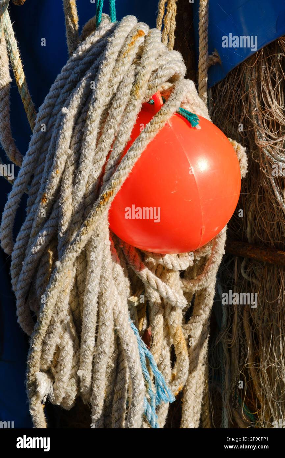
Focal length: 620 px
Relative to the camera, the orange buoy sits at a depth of 84.9 cm.
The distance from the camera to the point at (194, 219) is 86.8 cm.
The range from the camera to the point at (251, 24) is 100.8 cm.
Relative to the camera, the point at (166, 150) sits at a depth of 85.9 cm.
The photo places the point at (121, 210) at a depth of 87.3 cm.
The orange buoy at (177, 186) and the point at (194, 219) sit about 5.5 cm from each other.
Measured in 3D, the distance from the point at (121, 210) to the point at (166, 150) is 10.4 cm.
